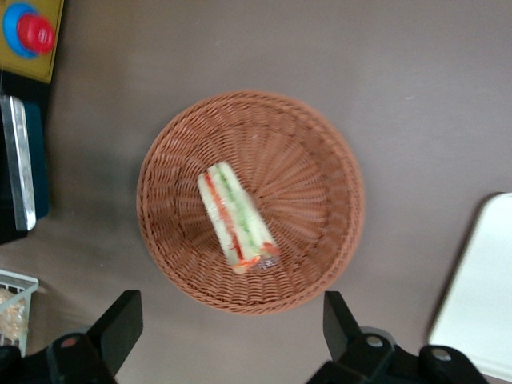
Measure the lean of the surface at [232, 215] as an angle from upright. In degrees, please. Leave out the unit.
48
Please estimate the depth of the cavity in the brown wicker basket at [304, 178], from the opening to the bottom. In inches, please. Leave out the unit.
1.7
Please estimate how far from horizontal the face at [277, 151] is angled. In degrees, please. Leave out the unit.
4
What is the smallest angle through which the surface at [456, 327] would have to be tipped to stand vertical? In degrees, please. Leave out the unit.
89
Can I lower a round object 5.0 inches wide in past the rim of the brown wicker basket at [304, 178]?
yep
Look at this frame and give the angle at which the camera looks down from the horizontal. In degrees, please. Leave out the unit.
79
